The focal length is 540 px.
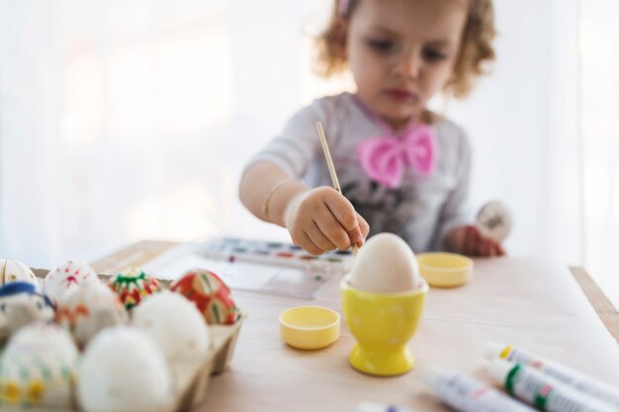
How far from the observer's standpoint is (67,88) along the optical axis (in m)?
1.34

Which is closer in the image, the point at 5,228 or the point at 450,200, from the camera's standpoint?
the point at 450,200

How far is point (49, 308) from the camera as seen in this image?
0.35 metres

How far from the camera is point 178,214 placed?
54.4 inches

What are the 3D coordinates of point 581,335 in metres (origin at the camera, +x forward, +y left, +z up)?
(0.48, -0.24, -0.12)

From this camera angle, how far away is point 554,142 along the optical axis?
1.19 meters

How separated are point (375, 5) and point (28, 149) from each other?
38.6 inches

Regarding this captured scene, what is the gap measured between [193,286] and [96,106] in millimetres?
1104

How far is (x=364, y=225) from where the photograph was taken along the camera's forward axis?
488mm

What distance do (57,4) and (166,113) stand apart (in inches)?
14.4

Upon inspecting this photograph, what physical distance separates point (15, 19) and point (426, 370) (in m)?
1.34

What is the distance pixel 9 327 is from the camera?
0.33 metres

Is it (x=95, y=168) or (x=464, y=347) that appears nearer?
(x=464, y=347)

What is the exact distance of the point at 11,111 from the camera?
4.36 ft

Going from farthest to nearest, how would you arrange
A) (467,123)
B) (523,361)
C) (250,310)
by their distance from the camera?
(467,123) > (250,310) > (523,361)

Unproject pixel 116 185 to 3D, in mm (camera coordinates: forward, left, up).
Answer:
(1390, 498, 53)

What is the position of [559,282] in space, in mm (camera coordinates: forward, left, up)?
(634, -294, -90)

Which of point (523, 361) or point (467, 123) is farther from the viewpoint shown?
point (467, 123)

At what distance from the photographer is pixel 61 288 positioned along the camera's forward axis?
1.32 ft

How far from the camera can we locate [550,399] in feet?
1.09

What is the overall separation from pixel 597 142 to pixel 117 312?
947 millimetres

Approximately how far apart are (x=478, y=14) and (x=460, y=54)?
87 mm

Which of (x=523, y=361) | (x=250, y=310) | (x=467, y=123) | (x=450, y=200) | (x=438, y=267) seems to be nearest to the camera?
(x=523, y=361)
